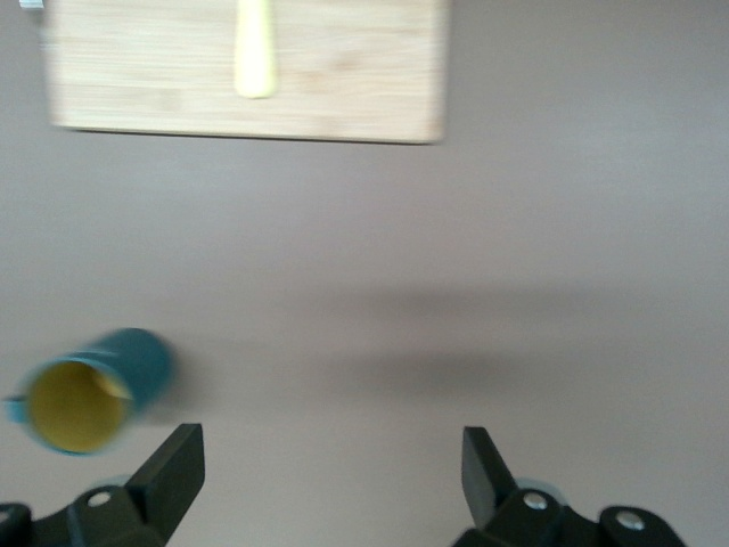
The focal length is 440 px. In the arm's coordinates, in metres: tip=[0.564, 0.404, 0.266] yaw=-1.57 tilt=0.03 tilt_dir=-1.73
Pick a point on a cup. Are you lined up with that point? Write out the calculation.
Cup: pixel (88, 390)
Going straight down, the gripper lands at: (346, 303)
Offset right in the picture ≈ -0.236 m
Offset up in the picture ≈ -0.071 m
Picture right, in the arm's axes = (cos(yaw), sin(yaw)) = (cos(-1.57), sin(-1.57)) = (0.001, -1.000)
Picture up, in the arm's axes = (-sin(yaw), cos(yaw)) = (1.000, 0.001)
Move = offset right * picture right + offset up * picture up = -0.236 * (0.001, -1.000) + (-0.071) * (1.000, 0.001) = (-0.071, 0.236) m
Goal = tip + move = (0.564, 0.404) + (-0.071, 0.236) = (0.493, 0.640) m
Distance to move = sqrt((-0.071)^2 + 0.236^2) = 0.246 m
Lined up (within 0.02 m)? 0.246 >= 0.02, so no
